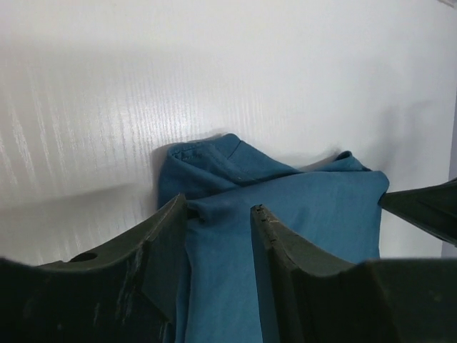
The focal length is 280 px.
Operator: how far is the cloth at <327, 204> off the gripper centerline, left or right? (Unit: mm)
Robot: right: 99 mm
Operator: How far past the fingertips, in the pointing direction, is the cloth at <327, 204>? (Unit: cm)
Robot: 6.8 cm
